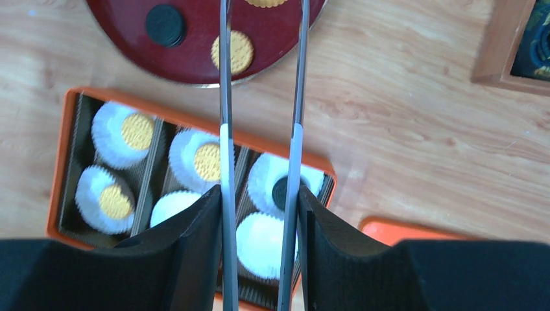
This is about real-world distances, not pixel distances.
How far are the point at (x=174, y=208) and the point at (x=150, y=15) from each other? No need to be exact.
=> The point at (x=174, y=208) and the point at (x=150, y=15) are 0.24 metres apart.
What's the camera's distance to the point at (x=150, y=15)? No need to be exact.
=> The camera is separated from the point at (x=150, y=15) by 0.32 metres.
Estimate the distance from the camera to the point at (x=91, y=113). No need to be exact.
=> Seen from the camera, the point at (x=91, y=113) lies at a depth of 0.34 metres.
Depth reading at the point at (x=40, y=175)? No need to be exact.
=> In camera coordinates, the point at (x=40, y=175) has a depth of 0.40 metres.
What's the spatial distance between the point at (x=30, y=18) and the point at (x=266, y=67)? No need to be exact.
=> In the real scene, the point at (x=30, y=18) and the point at (x=266, y=67) are separated by 0.32 metres, point to point.
